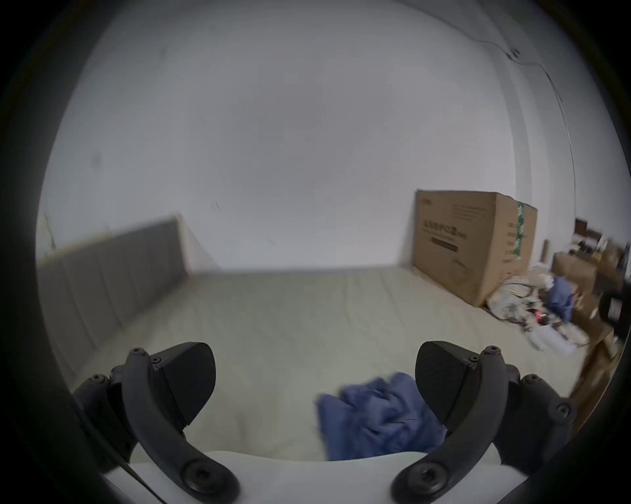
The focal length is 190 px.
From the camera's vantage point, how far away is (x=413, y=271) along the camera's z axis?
107.3 centimetres

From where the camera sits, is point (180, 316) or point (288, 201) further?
point (288, 201)

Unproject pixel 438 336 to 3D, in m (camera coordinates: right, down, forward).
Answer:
(0.402, 0.278, 0.488)

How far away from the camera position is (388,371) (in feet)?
1.292

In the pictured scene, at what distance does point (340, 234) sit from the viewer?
3.600 feet

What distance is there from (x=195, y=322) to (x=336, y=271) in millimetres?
796

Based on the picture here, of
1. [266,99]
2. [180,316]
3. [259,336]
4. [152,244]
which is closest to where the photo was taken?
[259,336]

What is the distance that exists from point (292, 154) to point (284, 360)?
38.86 inches

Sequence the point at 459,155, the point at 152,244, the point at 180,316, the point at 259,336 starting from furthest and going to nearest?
the point at 459,155, the point at 152,244, the point at 180,316, the point at 259,336

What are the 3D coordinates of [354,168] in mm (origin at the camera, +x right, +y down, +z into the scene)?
(222, -491, 996)

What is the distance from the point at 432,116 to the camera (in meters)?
0.904

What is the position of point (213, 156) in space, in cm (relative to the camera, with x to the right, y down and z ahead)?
(-61.5, -57.4, 90.9)

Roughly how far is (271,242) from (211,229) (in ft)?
1.284

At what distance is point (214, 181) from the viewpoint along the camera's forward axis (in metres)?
0.953

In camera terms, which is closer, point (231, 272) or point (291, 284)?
point (291, 284)

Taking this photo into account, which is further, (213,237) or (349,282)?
(213,237)

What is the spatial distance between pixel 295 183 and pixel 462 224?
2.931 feet

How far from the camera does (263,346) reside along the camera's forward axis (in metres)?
0.509

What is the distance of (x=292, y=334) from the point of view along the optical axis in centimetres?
56.8

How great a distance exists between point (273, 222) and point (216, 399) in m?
0.907

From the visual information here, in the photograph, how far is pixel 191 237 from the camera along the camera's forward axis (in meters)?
1.026

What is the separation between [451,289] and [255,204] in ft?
3.808

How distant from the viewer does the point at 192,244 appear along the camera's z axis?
1038 millimetres
